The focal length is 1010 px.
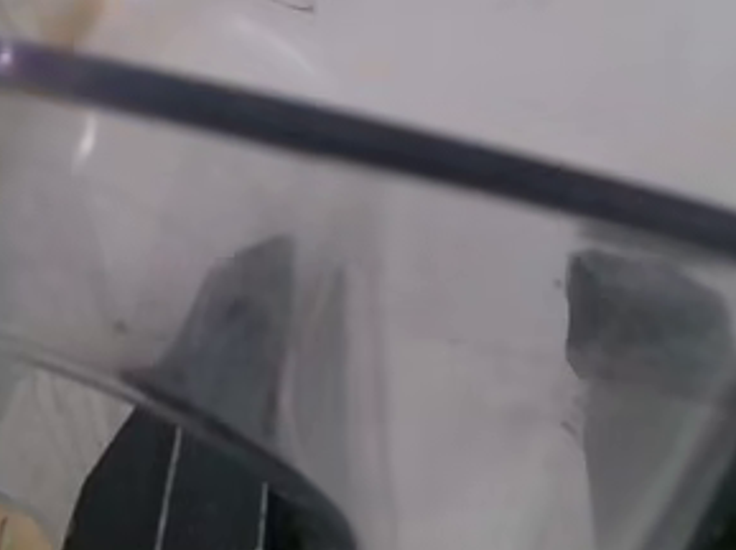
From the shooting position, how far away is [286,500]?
2.61 inches

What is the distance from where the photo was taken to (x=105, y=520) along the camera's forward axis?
6.5cm

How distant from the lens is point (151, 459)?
0.227 feet

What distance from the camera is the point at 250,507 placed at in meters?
0.066

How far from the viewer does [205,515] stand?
0.065 m

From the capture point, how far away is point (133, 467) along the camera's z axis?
6.9 cm
